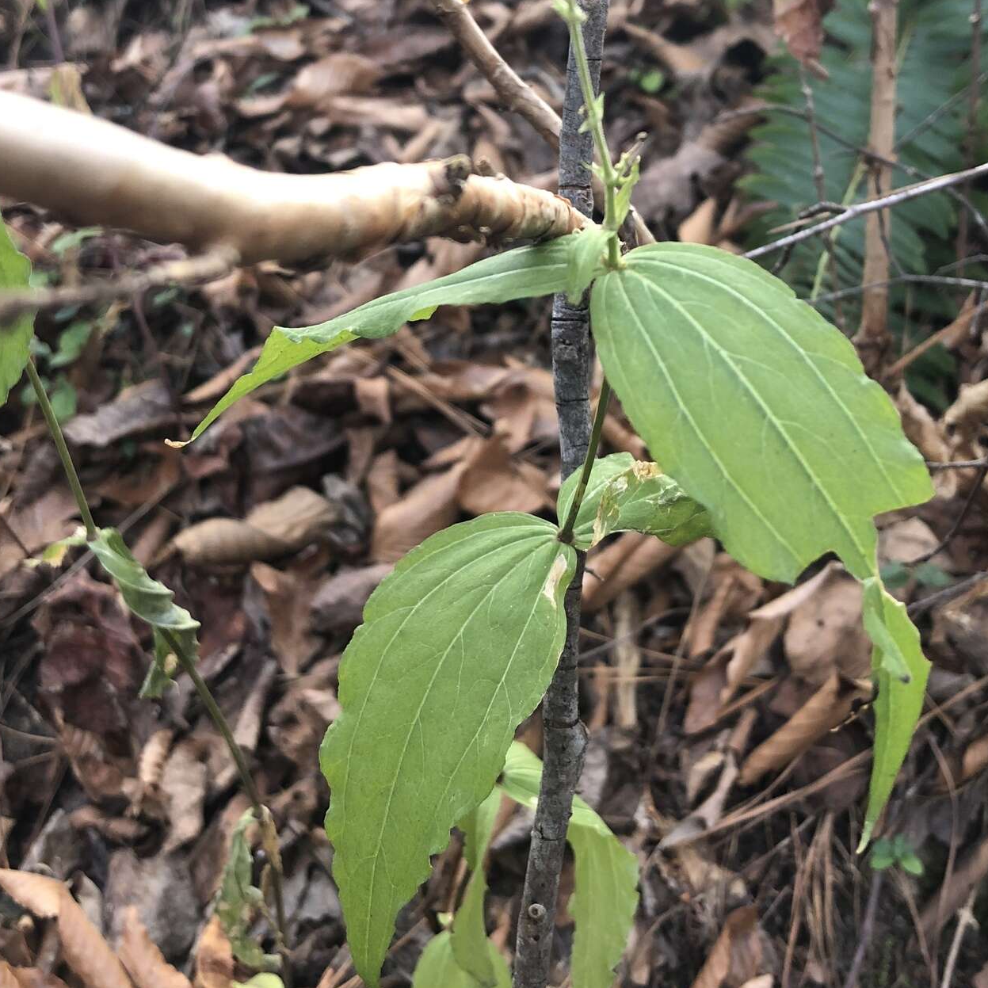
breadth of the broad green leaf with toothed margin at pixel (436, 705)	1.8 in
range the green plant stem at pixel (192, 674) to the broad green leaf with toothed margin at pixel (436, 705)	7.1 in
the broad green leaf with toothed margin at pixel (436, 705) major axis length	4.6 in
